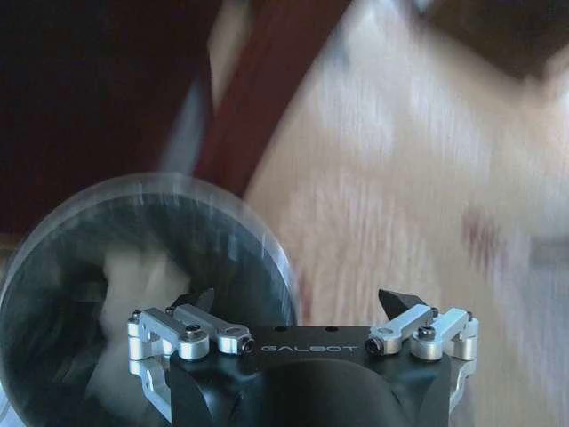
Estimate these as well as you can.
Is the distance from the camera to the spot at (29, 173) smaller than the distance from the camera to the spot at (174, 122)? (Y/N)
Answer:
Y
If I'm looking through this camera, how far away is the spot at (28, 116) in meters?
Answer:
0.463 m
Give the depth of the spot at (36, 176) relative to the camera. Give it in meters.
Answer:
0.434 m
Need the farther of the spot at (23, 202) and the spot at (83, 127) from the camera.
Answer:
The spot at (83, 127)
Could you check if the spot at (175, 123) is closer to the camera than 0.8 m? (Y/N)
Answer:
Y
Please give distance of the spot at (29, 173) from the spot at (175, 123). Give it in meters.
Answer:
0.233 m
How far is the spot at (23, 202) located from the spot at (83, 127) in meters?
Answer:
0.138 m
